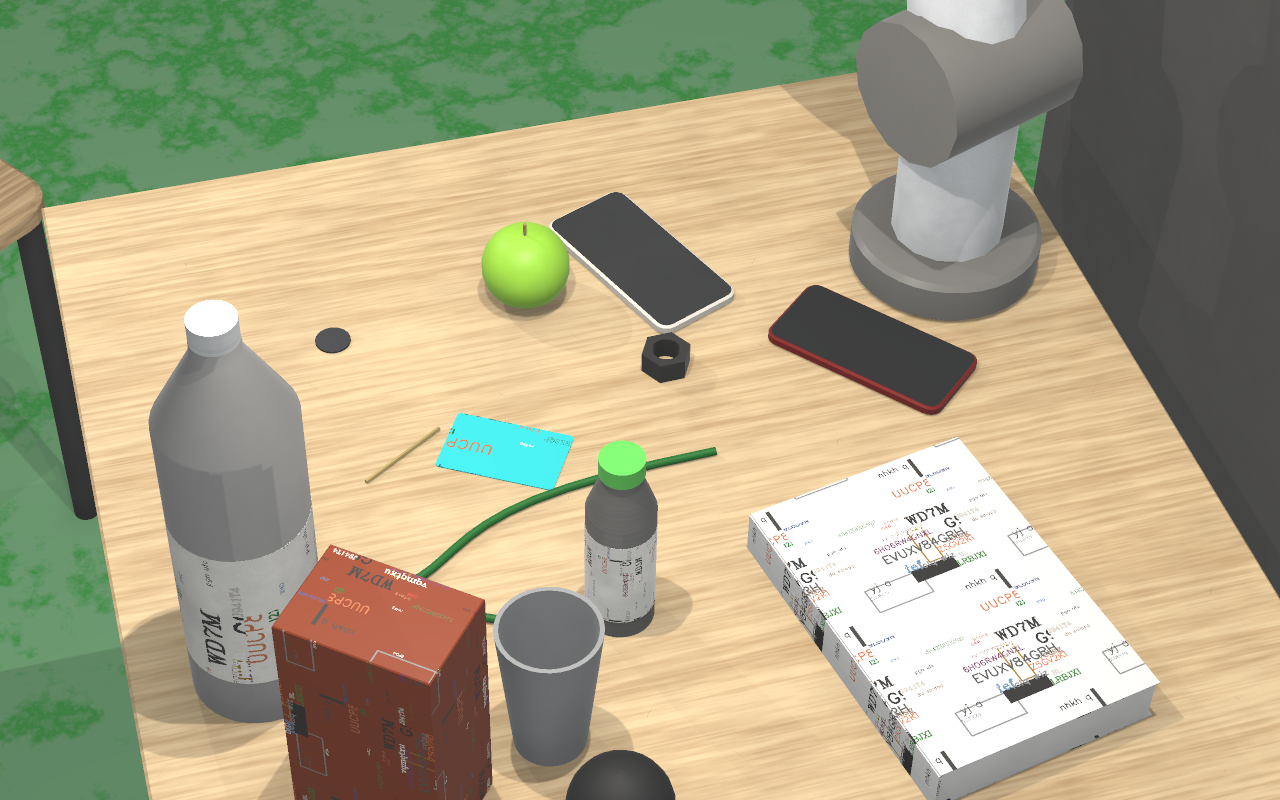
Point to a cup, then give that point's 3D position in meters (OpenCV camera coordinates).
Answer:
(549, 695), at (-0.054, 0.177, 1.509)

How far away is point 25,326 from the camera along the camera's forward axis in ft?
9.938

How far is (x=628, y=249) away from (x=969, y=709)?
50.2 cm

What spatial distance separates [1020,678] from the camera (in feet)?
5.200

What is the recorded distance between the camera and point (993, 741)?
5.084 feet

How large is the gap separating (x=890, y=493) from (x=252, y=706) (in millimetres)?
447

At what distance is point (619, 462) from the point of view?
155.6 cm

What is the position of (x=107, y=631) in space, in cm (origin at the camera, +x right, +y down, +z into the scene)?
(-57.2, 24.8, 269.8)

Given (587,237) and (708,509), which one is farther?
(587,237)

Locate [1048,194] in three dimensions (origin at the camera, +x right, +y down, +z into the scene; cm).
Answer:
(36.0, -18.1, 221.5)

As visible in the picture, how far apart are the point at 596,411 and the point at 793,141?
1.122 ft

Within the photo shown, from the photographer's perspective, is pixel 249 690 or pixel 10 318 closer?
pixel 249 690

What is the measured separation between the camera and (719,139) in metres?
2.009

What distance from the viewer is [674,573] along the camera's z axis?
1.686 metres

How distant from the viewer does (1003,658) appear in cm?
159.6

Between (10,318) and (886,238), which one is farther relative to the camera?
(10,318)

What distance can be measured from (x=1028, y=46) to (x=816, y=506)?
0.354 m

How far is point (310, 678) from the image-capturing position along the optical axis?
1.438m

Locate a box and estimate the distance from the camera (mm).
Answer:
(383,685), 1411 mm
